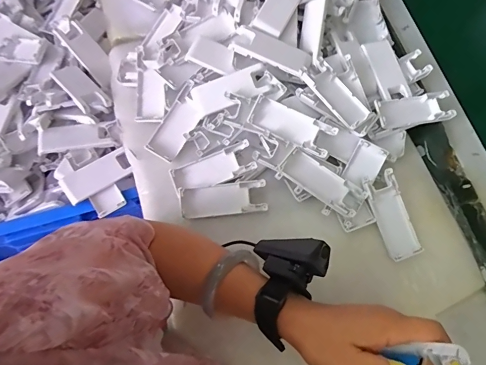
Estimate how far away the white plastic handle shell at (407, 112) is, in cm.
47.6
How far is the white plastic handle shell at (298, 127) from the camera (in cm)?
44.1
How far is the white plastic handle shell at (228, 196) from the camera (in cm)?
44.5
